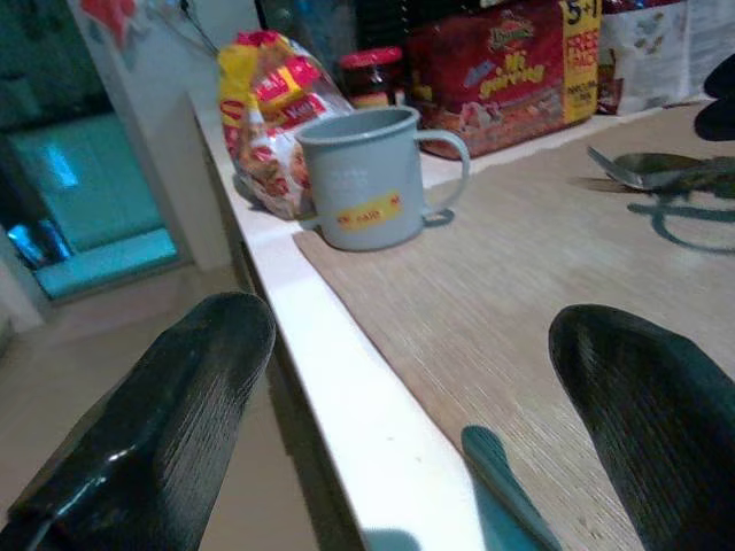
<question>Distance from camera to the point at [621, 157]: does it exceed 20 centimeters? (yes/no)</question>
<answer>yes</answer>
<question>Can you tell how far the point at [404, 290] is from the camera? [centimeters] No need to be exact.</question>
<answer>Around 27 centimeters.</answer>
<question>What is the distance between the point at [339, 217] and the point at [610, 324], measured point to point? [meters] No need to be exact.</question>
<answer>Straight line: 0.24 meters.</answer>
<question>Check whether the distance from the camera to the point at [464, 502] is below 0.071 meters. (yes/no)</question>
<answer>no</answer>
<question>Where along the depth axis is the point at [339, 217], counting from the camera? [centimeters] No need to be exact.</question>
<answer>That's 31 centimeters.</answer>
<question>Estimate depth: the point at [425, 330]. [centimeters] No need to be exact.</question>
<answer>24 centimeters or so.</answer>
